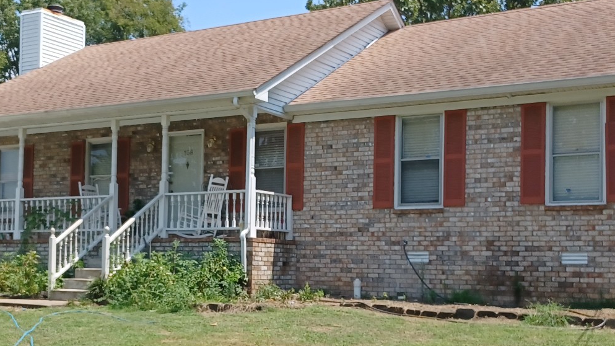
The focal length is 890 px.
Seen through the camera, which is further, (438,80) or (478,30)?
(478,30)

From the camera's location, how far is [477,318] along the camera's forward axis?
1153 cm

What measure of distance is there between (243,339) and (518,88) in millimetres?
6679

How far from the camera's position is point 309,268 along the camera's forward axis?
615 inches

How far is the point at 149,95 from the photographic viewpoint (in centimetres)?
1604

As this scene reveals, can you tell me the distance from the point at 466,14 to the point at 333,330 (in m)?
24.5

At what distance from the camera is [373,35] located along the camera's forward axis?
19165 mm

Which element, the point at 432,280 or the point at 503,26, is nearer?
the point at 432,280

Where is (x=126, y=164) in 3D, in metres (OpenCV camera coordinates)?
(-3.63, -0.17, 17.66)

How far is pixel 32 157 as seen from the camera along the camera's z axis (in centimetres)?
1902

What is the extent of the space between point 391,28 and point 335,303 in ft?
28.0

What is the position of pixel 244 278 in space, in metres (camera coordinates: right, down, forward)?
(-1.02, 1.70, 14.18)

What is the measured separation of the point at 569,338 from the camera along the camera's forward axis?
9673 mm

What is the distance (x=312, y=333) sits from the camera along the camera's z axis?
31.5 ft

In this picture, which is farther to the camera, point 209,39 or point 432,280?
point 209,39

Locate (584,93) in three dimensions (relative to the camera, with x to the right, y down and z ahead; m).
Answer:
(4.13, -1.18, 13.58)

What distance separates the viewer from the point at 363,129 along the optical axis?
608 inches

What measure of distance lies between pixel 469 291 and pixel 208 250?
4299 mm

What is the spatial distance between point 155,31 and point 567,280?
32.3 meters

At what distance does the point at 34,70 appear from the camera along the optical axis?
2192cm

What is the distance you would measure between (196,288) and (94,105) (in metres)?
4.66
